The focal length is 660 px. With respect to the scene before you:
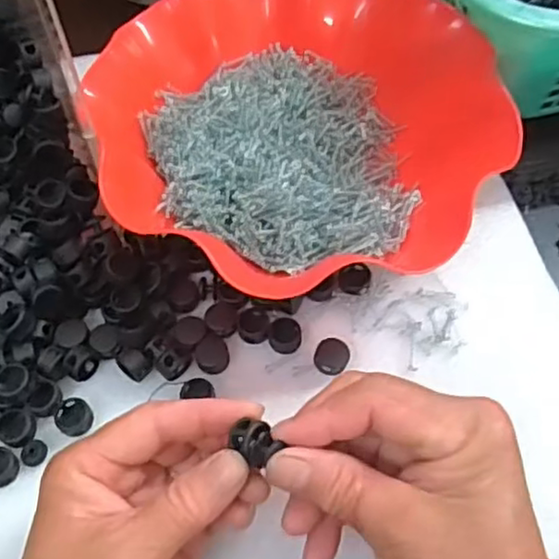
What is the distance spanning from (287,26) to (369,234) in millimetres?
165

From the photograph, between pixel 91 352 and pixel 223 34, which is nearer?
pixel 91 352

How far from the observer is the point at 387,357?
340 millimetres

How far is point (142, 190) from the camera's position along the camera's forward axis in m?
0.356

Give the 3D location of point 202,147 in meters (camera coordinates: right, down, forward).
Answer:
(-0.044, -0.075, 0.377)

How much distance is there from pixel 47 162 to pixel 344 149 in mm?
175

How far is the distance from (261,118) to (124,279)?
0.131 metres

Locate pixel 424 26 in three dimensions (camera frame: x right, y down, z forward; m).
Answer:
(0.087, -0.151, 0.395)

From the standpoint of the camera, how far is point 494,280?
0.361 m

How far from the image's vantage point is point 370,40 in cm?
41.3

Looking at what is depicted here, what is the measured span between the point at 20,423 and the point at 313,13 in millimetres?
297

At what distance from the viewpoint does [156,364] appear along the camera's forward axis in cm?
33.1

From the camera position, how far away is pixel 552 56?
0.369 meters

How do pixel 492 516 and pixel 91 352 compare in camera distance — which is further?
pixel 91 352

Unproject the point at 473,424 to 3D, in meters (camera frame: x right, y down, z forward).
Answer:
(0.067, 0.050, 0.232)

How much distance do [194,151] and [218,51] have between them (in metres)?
0.092

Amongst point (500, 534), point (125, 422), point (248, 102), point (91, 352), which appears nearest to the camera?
point (500, 534)

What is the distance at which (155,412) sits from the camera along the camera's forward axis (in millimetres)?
265

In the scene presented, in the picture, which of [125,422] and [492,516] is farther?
[125,422]

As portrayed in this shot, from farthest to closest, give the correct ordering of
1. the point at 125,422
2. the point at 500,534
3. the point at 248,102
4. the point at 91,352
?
1. the point at 248,102
2. the point at 91,352
3. the point at 125,422
4. the point at 500,534

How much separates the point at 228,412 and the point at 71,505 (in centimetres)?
6.7

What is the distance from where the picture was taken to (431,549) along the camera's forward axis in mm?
224

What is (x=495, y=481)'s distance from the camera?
22.6 centimetres
